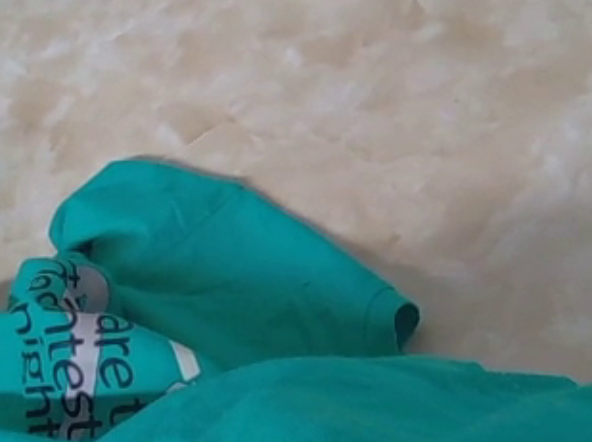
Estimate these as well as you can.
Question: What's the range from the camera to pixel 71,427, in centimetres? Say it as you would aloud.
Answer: Twenty-nine centimetres.

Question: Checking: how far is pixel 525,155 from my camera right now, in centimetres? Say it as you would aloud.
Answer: Thirty-six centimetres.

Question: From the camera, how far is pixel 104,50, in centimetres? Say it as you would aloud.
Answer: Fifty centimetres.

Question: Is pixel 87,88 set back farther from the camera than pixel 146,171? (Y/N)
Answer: Y.

